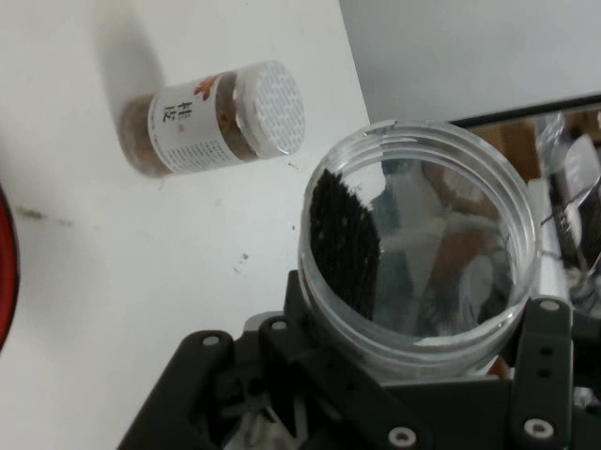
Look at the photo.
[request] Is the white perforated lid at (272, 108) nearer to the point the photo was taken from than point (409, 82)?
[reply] yes
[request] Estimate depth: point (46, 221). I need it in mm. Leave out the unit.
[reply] 351
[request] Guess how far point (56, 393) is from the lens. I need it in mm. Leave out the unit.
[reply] 345
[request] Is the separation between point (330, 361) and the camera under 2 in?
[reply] no
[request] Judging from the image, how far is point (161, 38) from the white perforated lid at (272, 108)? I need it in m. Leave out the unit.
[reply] 0.149
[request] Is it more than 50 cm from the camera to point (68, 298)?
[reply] no
